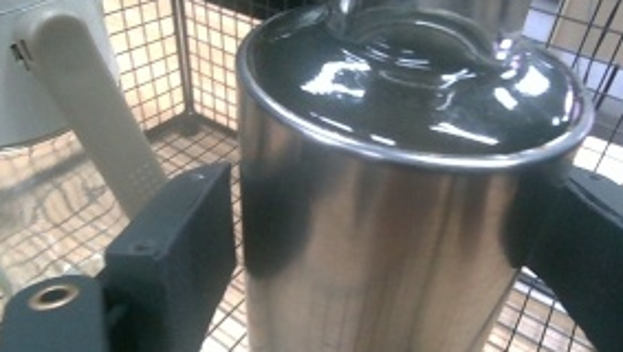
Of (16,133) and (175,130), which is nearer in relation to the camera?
(16,133)

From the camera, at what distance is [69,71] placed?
123 mm

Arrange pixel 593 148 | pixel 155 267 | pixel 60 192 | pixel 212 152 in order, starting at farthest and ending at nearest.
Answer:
pixel 593 148 → pixel 212 152 → pixel 60 192 → pixel 155 267

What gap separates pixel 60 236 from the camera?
15.7cm

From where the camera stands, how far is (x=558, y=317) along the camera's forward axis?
241 mm

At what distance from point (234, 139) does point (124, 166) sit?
0.218 m

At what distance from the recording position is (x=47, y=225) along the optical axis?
0.153 metres

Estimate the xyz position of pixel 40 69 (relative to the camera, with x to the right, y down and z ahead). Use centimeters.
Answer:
(-6.6, -2.6, 12.0)

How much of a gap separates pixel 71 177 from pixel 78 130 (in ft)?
0.083

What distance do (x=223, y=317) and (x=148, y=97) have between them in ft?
0.717

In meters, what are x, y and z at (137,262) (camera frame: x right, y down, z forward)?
(-0.022, 0.011, 0.062)

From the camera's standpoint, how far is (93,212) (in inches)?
6.22

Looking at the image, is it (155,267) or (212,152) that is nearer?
(155,267)

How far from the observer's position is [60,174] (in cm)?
14.6

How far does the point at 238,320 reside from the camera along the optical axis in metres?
0.233

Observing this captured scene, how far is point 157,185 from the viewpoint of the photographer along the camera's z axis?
0.140 metres

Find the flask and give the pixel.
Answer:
[375, 172]
